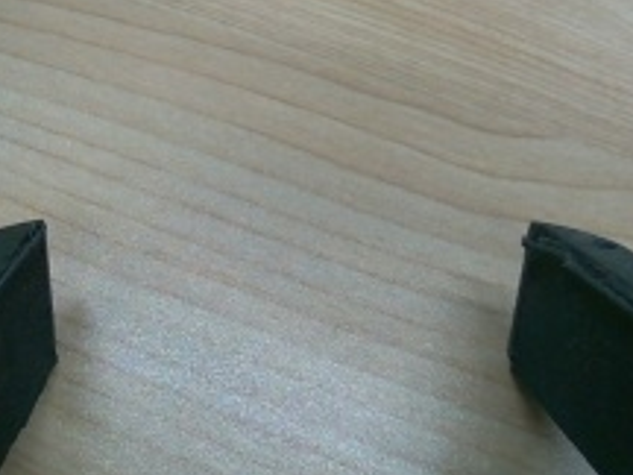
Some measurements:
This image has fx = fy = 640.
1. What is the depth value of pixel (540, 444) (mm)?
It's about 106mm away.
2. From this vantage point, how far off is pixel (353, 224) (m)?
0.118m, roughly.
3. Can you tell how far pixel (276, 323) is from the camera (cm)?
The camera is 10.8cm from pixel (276, 323).
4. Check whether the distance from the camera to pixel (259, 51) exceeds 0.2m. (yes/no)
no
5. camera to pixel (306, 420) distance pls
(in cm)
Depth: 10.2cm.
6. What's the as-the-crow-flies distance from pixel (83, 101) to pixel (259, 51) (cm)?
Estimated: 3.8cm.
